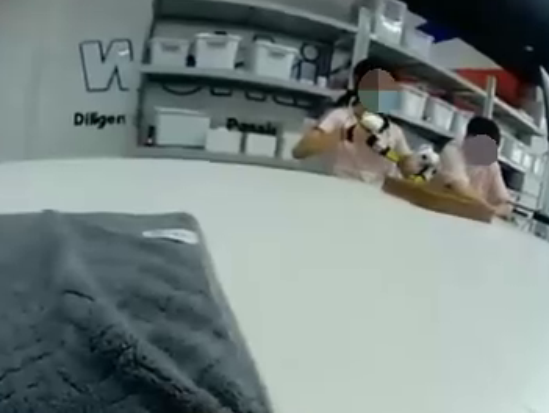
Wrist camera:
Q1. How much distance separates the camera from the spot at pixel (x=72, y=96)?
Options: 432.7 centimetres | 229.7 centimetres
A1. 229.7 centimetres

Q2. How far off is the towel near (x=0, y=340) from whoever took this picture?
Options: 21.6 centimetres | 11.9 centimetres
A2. 11.9 centimetres

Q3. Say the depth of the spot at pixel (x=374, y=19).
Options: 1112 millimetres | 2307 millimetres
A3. 2307 millimetres

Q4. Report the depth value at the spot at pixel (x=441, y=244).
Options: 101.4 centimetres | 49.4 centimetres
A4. 49.4 centimetres

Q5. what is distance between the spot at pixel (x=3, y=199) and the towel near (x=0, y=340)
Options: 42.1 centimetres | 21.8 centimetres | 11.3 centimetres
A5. 42.1 centimetres

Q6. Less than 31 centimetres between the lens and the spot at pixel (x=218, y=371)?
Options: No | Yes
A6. Yes

